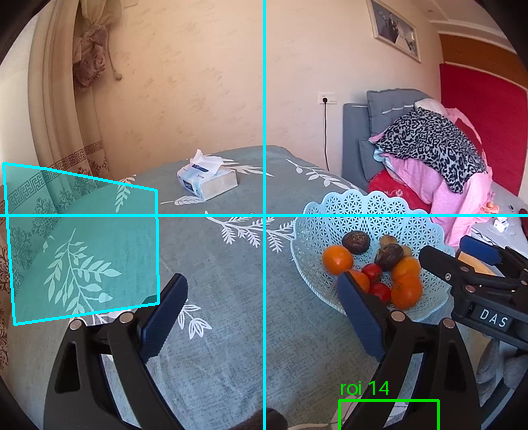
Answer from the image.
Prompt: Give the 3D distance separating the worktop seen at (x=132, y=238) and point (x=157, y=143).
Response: about 89.8 cm

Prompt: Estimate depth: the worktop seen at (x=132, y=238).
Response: about 32.2 cm

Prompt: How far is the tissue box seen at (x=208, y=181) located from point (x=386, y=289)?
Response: about 36.3 cm

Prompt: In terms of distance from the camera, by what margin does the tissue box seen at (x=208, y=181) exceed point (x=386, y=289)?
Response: about 21.8 cm

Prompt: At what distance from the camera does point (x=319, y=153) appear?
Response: about 148.5 cm

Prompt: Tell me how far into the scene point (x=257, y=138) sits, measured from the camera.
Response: about 123.6 cm

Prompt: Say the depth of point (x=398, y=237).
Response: about 25.3 cm

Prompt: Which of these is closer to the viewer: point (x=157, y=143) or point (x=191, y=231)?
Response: point (x=191, y=231)

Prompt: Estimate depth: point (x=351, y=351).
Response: about 14.9 cm

